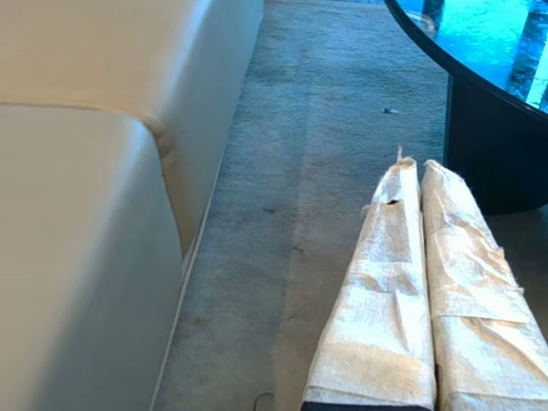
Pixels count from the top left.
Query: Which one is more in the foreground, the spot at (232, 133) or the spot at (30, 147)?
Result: the spot at (30, 147)
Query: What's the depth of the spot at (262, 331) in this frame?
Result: 859 mm
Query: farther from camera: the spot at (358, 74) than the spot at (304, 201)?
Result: yes
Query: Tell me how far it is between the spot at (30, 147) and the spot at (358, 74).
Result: 1027 mm
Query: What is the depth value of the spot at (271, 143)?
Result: 1190 mm
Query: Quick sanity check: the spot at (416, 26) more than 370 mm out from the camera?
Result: yes
